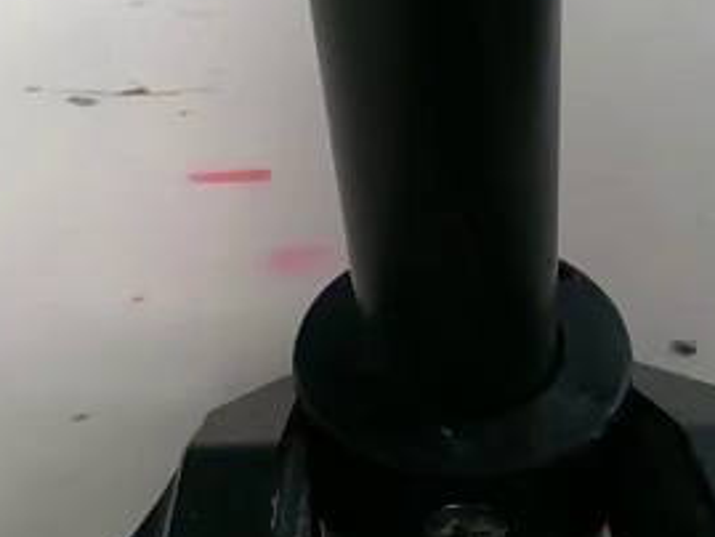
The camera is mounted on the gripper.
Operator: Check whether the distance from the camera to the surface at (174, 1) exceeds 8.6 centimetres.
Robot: yes
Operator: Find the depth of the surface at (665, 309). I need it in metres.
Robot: 0.132 metres
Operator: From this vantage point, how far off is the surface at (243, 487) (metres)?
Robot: 0.075 metres
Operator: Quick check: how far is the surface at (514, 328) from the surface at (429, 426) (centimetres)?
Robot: 1.1 centimetres
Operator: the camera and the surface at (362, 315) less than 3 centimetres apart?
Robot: no
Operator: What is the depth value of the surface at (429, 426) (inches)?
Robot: 3.3 inches
